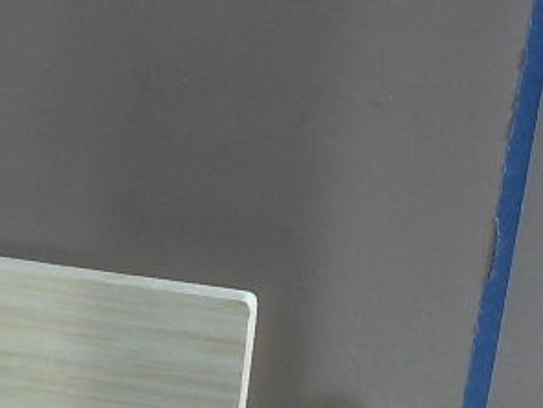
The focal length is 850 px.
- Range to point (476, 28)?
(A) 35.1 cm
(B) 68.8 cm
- A
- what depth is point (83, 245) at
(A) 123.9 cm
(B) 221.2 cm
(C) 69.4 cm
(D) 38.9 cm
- D
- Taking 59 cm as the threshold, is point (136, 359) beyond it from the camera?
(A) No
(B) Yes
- A
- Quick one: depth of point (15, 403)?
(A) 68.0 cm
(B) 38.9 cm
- B
